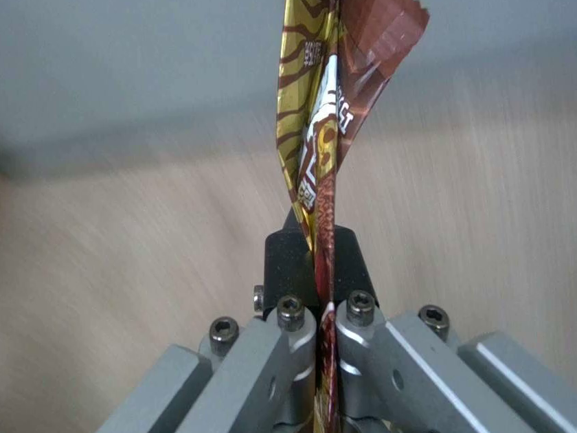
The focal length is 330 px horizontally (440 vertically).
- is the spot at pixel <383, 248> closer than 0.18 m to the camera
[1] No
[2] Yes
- 1
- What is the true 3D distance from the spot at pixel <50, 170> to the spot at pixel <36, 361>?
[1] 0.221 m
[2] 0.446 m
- 1
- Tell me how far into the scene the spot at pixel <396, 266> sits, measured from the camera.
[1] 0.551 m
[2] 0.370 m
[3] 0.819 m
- 2
